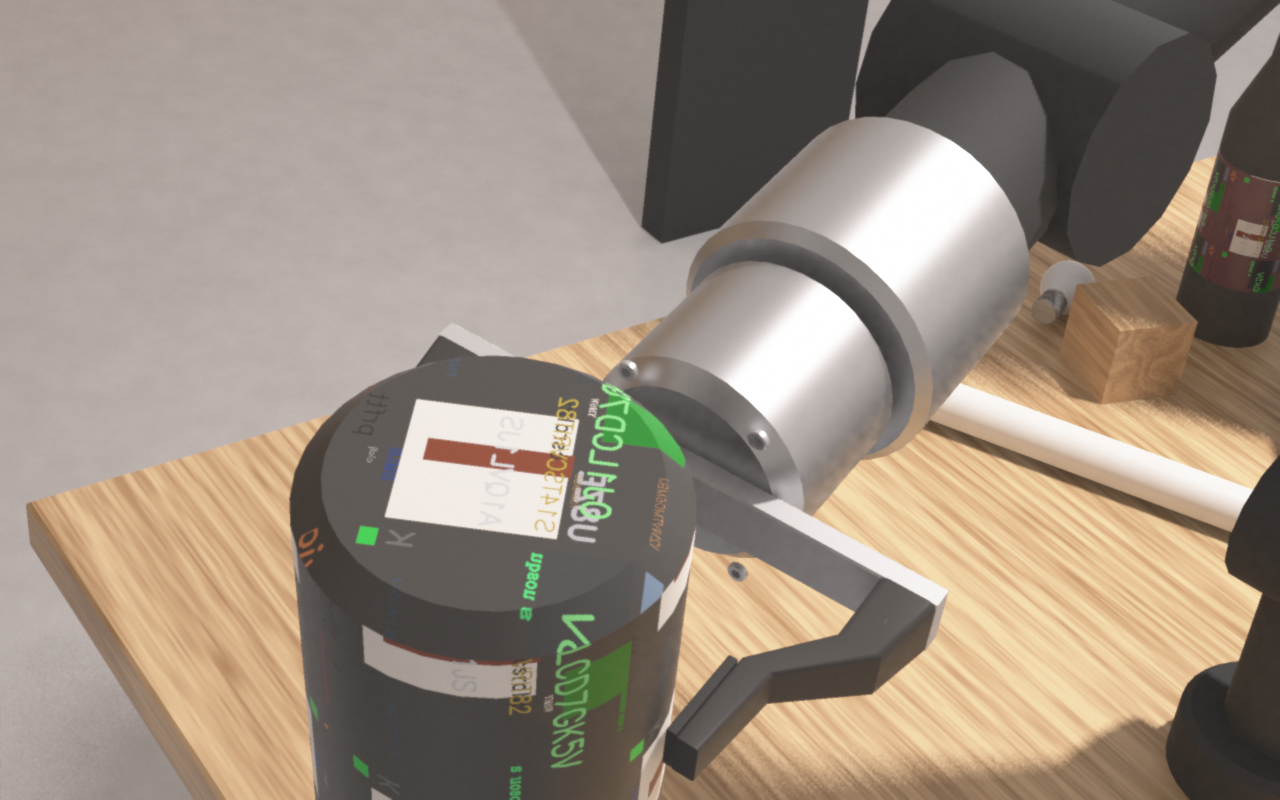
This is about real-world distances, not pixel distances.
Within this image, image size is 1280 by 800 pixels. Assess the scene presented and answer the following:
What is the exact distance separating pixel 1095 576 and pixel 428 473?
72.0 centimetres

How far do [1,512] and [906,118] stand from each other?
1.999 metres

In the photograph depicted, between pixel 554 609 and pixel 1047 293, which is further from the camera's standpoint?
pixel 1047 293

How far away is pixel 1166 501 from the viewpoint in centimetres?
106.5

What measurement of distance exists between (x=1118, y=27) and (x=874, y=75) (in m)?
0.068

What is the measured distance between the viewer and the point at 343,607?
34.6 centimetres

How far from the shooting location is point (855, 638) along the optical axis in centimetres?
41.0

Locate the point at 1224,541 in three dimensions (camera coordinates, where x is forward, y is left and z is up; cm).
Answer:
(105.8, -31.0, -7.5)

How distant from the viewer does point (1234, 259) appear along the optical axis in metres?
1.188

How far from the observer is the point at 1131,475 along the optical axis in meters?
1.069

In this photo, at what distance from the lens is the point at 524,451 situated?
1.203ft

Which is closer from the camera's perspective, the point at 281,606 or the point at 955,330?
the point at 955,330

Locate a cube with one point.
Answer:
[1127,339]

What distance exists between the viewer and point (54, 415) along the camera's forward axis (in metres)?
2.489

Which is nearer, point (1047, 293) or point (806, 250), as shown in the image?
point (806, 250)

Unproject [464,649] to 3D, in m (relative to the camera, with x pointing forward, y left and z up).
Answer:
(0.340, 0.030, -0.043)

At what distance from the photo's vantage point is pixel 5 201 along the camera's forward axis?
2901 mm

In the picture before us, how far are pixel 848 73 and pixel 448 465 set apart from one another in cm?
270.9
